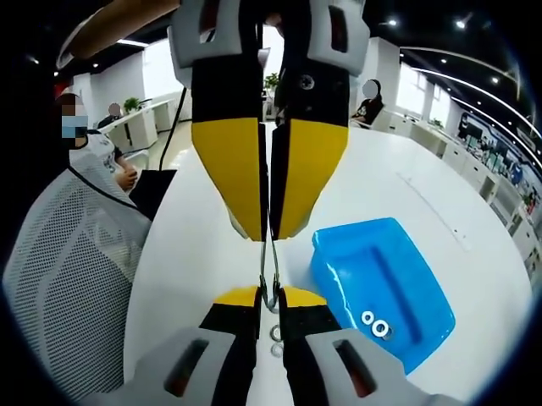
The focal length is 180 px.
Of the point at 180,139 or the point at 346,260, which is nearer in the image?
the point at 346,260

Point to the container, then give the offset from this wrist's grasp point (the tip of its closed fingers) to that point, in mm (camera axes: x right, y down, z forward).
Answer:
[407, 254], offset (157, -5, 38)

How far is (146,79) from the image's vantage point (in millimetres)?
2678

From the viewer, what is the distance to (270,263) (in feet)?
0.676

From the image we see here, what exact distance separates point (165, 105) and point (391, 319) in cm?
433.1

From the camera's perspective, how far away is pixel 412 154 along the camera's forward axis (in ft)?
1.890

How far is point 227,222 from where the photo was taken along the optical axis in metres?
0.256

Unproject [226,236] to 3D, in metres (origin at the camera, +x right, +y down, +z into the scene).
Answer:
(-0.063, 0.041, 0.236)

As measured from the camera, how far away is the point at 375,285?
176 millimetres

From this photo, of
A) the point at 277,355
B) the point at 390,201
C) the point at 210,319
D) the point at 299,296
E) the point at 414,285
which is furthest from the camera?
the point at 390,201

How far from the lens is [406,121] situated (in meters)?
2.180

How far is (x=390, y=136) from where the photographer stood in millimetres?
753

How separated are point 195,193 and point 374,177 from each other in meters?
0.401

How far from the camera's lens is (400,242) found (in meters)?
0.177

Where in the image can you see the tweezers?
(275, 260)

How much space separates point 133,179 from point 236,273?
29.93 inches

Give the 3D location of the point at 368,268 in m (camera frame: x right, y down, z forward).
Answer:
(0.122, 0.079, 0.195)

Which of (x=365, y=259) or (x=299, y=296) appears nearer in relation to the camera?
(x=299, y=296)

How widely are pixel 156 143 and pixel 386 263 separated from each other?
372.2 centimetres
